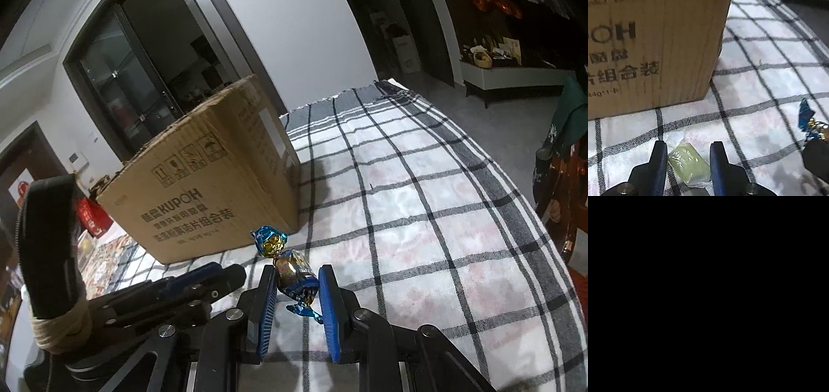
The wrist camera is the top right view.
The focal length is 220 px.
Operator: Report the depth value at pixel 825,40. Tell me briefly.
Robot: It's about 186.3 cm away.
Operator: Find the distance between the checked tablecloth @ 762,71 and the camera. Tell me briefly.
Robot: Somewhere near 25.2 cm.
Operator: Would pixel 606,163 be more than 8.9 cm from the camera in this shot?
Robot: yes
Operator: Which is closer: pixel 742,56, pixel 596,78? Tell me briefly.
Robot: Pixel 596,78 is in front.
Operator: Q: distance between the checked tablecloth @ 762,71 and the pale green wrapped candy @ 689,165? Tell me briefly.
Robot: That's roughly 16.4 cm.
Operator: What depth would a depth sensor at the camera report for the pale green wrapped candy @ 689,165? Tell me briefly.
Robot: Maybe 12.5 cm.
